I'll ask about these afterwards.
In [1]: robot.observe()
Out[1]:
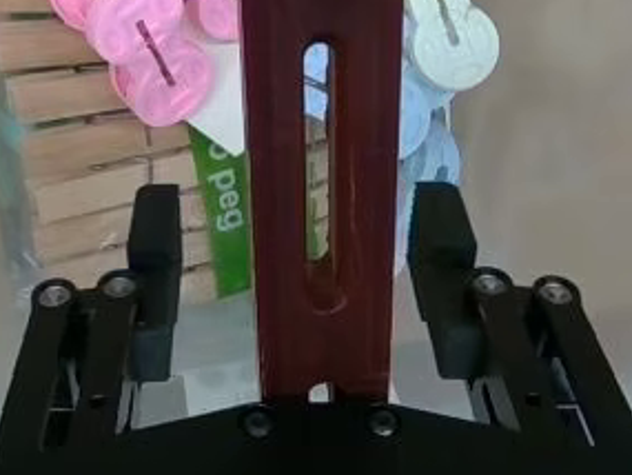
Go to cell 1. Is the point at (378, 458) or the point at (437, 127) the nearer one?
the point at (378, 458)
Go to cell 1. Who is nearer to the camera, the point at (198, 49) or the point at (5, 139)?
the point at (198, 49)
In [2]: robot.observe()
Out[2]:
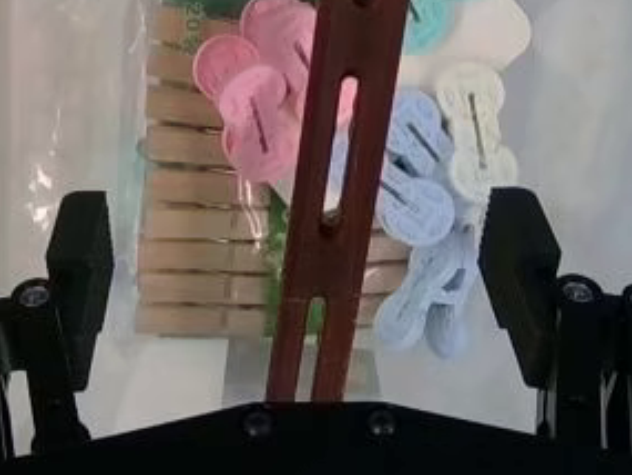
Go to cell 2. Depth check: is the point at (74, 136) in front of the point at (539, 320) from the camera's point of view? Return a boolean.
false
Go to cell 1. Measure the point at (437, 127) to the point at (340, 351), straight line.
13.9 cm
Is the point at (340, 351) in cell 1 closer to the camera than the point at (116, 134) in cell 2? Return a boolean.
true
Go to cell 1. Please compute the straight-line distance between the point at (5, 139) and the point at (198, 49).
8.0 cm
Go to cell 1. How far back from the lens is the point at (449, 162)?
26.7 cm
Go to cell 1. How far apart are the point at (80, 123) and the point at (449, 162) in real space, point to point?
11.0 cm
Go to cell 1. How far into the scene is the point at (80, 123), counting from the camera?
23.8 cm
